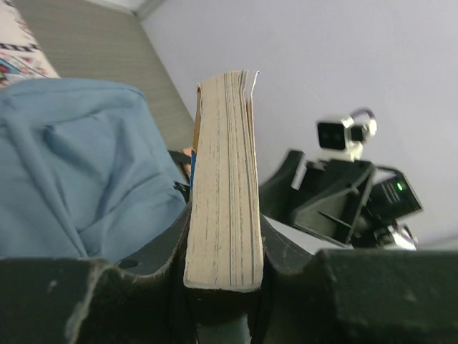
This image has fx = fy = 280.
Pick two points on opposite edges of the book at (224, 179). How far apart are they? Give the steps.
True size: about 2.3 cm
Edge pixels: (191, 177), (257, 182)
Apparent size = sqrt((257 - 191)^2 + (182 - 177)^2) = 66 px
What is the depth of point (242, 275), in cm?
7.6
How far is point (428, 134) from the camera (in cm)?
72.2
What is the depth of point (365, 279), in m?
0.032
